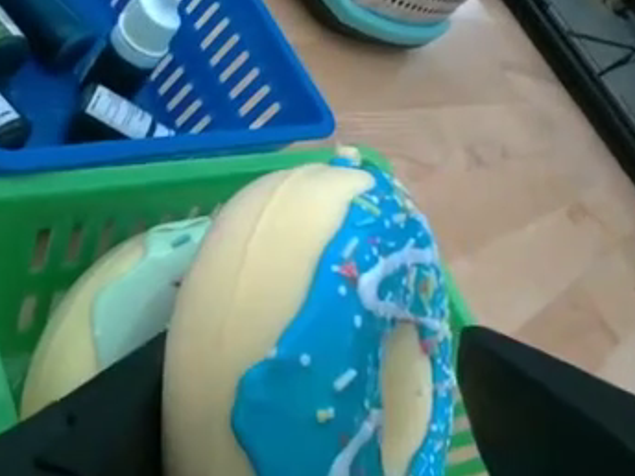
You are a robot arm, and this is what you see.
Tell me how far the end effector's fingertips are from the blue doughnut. About 35 mm straight-line.
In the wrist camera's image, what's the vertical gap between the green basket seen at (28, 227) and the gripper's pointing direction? Looks like 19 mm up.
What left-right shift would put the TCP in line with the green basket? It's 56 mm to the left.
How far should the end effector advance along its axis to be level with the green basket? 12 mm in the pointing direction.
